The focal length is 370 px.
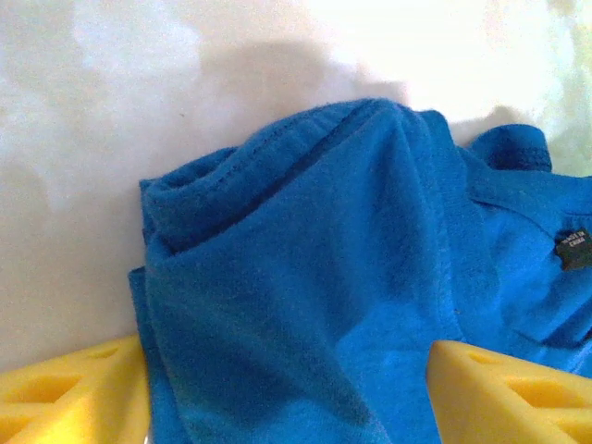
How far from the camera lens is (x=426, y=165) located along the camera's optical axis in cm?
10.1

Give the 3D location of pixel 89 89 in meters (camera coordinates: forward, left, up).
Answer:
(0.079, 0.044, 0.030)

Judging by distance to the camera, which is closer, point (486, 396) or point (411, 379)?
point (486, 396)

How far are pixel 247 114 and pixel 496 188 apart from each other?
0.274 feet

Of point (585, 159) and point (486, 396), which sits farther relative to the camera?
point (585, 159)

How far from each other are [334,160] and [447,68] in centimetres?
8.8

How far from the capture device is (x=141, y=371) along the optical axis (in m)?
0.086

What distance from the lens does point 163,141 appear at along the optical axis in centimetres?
8.9

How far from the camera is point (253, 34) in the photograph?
0.319ft

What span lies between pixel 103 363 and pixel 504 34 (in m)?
0.191

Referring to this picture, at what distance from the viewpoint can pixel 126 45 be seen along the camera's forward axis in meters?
0.082

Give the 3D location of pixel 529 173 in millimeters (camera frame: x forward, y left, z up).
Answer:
(131, -87, 19)

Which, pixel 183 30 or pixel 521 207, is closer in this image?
pixel 183 30

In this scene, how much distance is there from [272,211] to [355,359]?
51 mm

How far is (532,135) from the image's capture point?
152 mm

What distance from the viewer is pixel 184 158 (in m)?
0.092

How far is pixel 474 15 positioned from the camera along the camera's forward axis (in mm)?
144

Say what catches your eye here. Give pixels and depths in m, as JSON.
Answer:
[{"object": "t-shirt", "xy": [314, 277], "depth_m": 0.084}]
